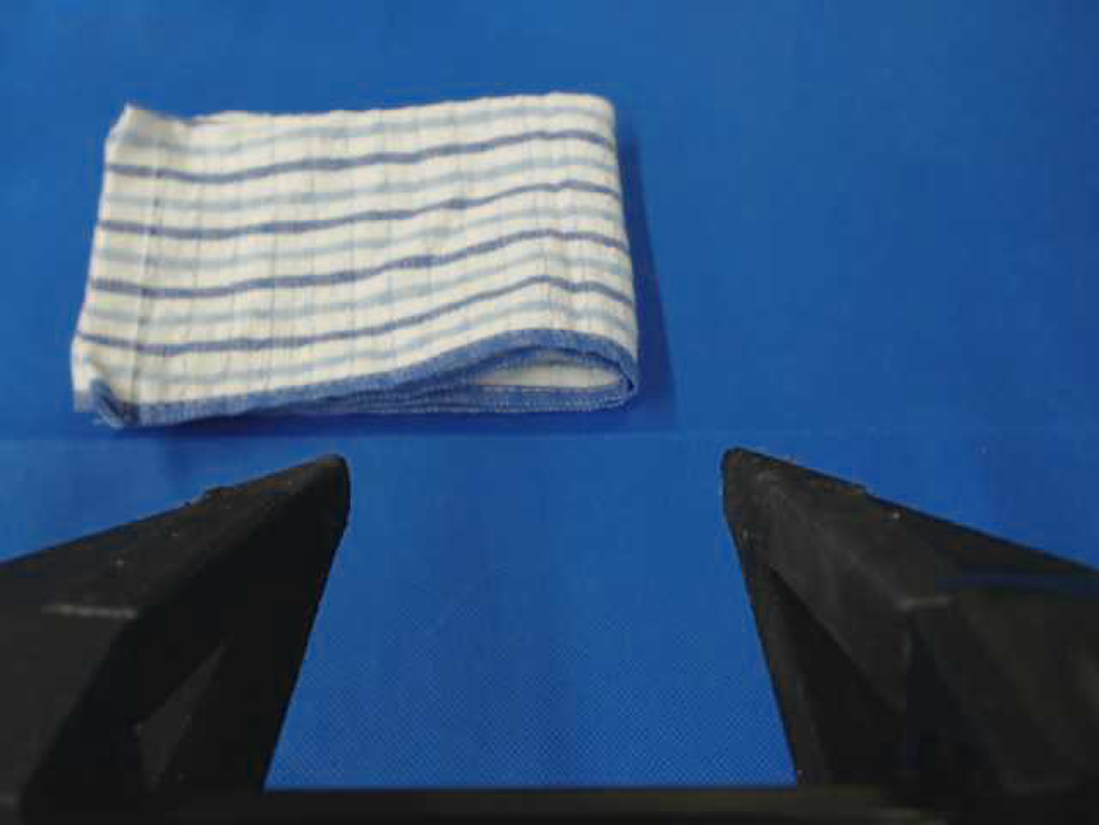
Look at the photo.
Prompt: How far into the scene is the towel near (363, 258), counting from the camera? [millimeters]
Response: 373 millimeters

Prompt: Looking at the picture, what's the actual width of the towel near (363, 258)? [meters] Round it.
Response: 0.18 meters

